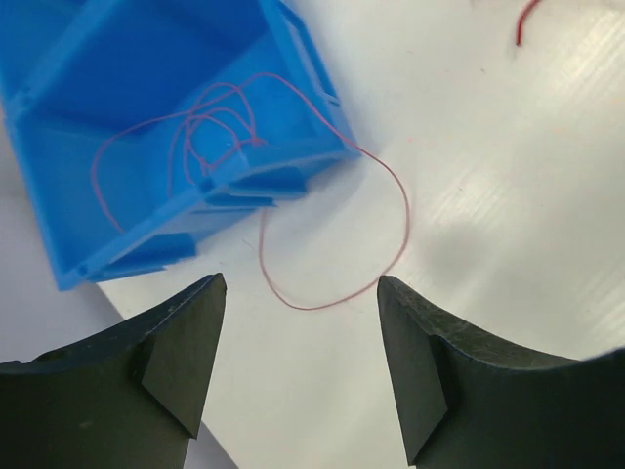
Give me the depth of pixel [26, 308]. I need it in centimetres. around 40.1 cm
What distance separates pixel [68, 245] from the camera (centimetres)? around 29.9 cm
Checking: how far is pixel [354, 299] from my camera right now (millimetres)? around 295 mm
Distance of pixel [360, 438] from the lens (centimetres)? around 30.1 cm
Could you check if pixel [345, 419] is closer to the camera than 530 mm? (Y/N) Y
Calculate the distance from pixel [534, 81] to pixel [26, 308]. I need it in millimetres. around 500 mm
